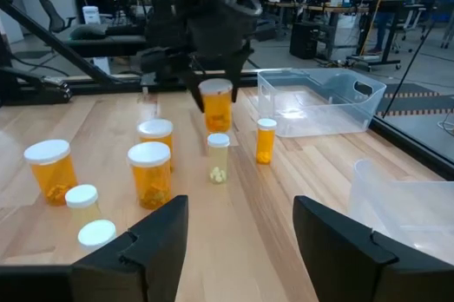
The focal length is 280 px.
The lateral shift required before the jaws line up with the wide white cap at <156, 128> is 9.0 centimetres to the left.
Depth-wise, along the approach, the wide white cap at <156, 128> lies in front of the fingers by 25.5 centimetres.
